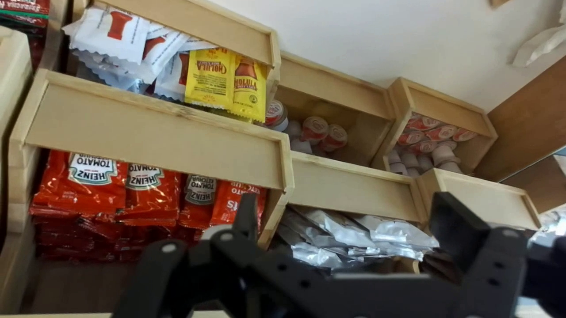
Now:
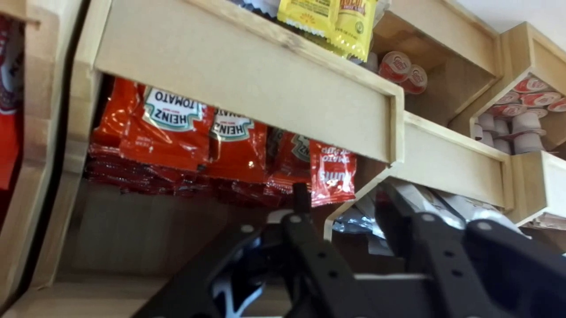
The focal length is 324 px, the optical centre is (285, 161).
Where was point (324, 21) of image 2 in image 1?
[223, 98]
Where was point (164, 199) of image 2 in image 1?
[115, 268]
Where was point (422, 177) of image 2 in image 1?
[327, 203]
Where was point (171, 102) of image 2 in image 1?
[90, 164]
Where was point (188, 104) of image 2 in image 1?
[104, 164]
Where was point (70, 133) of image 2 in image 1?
[11, 197]
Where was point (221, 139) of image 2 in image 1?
[137, 189]
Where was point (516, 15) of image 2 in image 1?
[391, 73]
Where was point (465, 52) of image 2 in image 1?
[356, 105]
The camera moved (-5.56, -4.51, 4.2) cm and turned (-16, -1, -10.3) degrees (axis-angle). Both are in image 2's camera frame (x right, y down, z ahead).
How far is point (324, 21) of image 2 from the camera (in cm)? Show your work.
In image 1: (223, 98)
Lens distortion: small
Corrected for the turn = (223, 98) rotated by (16, 1, 10.3) degrees = (245, -14)
Disparity in x = 245 − 324 = -79 px
Pixels from centre = 245 − 285 = -40 px
Depth = (focal length × move right − pixels from centre × move ahead) / disparity = (324 × (-5.56) − (-40) × 4.2) / (-79) = (-1801.44 − (-168)) / (-79) = -1633.44 / (-79) = 20.7 cm
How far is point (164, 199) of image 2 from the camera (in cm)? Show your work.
In image 1: (115, 268)
Lens distortion: small
Corrected for the turn = (115, 268) rotated by (16, 1, 10.3) degrees = (121, 144)
Disparity in y = 144 − 199 = -55 px
Pixels from centre = 144 − 161 = -17 px
Depth = (focal length × move down − pixels from centre × move ahead) / disparity = (324 × (-4.51) − (-17) × 4.2) / (-55) = (-1461.24 − (-71.4)) / (-55) = -1389.84 / (-55) = 25.3 cm
